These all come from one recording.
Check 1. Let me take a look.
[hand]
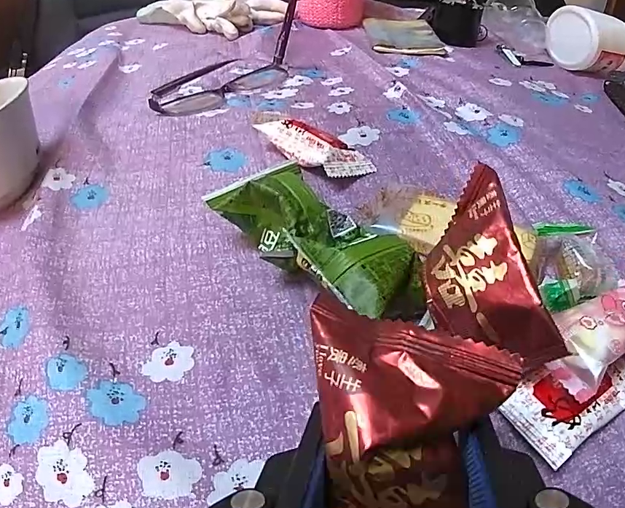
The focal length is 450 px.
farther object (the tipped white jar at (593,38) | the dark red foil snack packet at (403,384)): tipped white jar
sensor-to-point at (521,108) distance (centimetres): 33.7
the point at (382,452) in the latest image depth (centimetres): 8.8
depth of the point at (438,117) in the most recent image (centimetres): 30.0
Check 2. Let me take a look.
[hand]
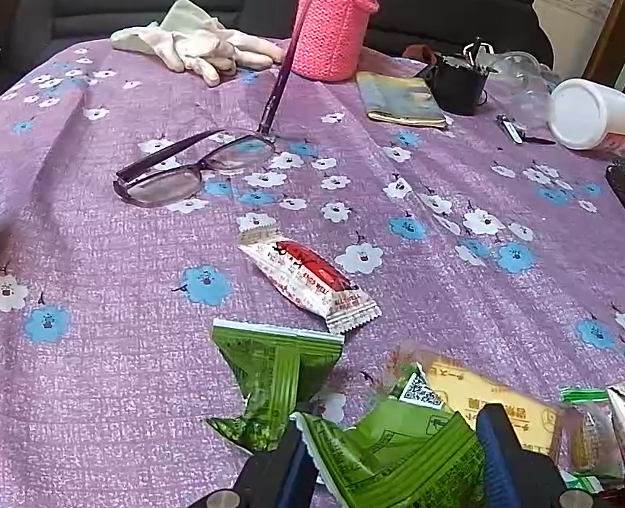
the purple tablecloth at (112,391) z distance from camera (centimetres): 17.1
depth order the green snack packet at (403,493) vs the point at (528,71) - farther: point at (528,71)
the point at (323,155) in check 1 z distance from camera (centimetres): 24.0
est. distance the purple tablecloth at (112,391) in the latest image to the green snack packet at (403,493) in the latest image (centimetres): 13.7
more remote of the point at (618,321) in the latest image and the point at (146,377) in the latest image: point at (618,321) in the latest image
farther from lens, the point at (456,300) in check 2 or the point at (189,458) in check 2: point at (456,300) in check 2
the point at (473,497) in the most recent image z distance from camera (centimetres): 9.6
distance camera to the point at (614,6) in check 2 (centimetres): 119.4
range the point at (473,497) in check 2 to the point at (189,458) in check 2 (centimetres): 10.8
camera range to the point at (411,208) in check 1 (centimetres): 21.8
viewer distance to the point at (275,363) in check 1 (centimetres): 16.1
